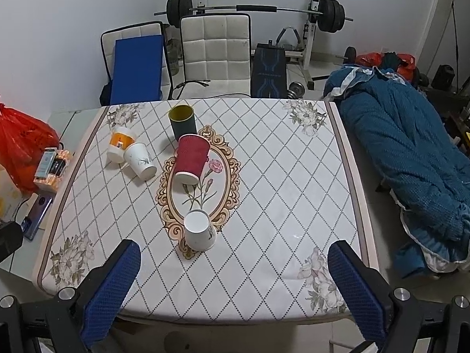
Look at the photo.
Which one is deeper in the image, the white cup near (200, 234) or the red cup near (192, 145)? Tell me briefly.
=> The red cup sits farther back.
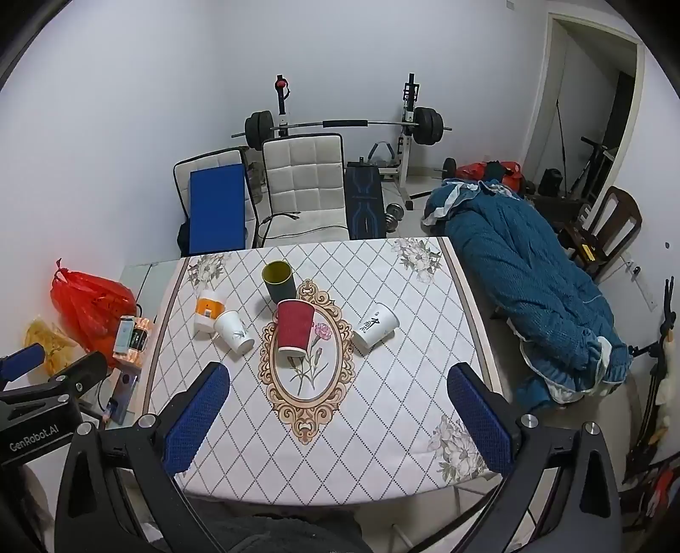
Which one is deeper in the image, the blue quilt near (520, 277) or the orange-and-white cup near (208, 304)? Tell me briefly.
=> The blue quilt sits farther back.
